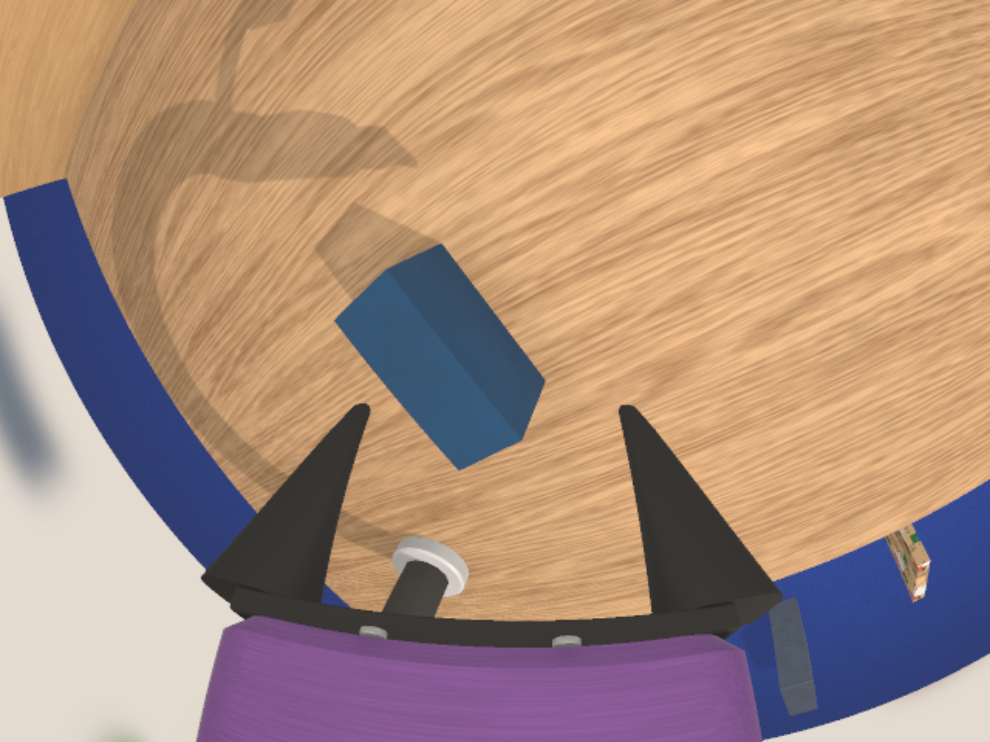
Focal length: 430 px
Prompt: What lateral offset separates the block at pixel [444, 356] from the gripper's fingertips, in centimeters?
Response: About 3.6 cm left, I think.

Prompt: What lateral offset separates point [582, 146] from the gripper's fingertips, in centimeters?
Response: About 4.5 cm right, I think.

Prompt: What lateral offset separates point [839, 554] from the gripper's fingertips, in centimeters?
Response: About 33.1 cm right, I think.

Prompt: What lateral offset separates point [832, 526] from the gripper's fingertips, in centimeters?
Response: About 30.3 cm right, I think.

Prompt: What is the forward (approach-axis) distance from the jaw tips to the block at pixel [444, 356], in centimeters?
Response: It's 10.0 cm.

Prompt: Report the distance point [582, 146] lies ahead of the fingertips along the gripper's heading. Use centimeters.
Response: 18.5 cm from the fingertips.

